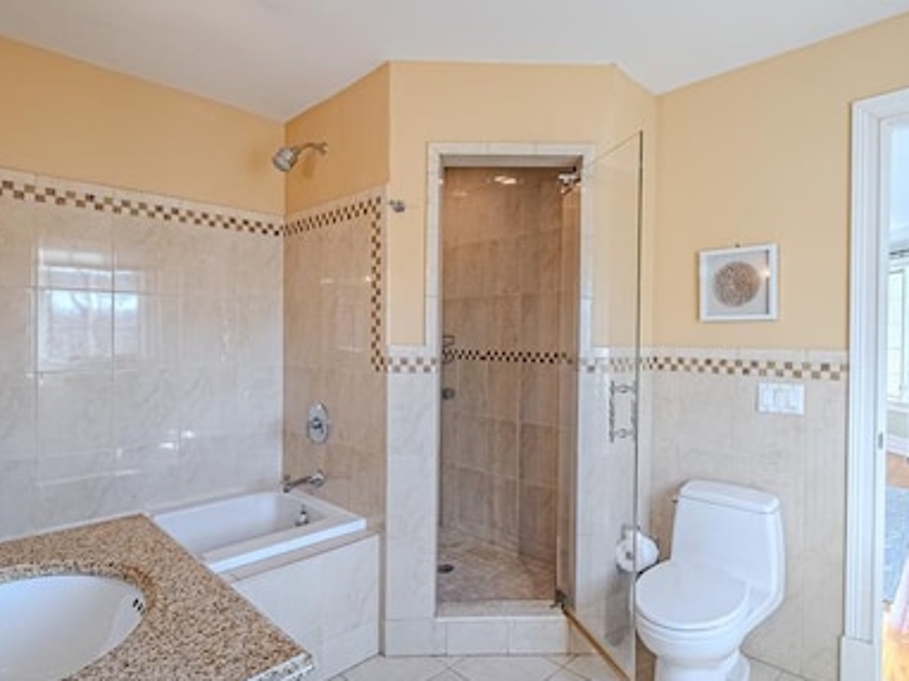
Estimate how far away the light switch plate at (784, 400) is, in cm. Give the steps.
Opposite edges: (757, 398), (805, 398)
Real size ≈ 18.3 cm
Size in the image = 805 − 757 = 48 px
Focal length ≈ 560 px
Depth = focal length × real size / size in the image = 560 × 18.3 / 48 = 213.5 cm
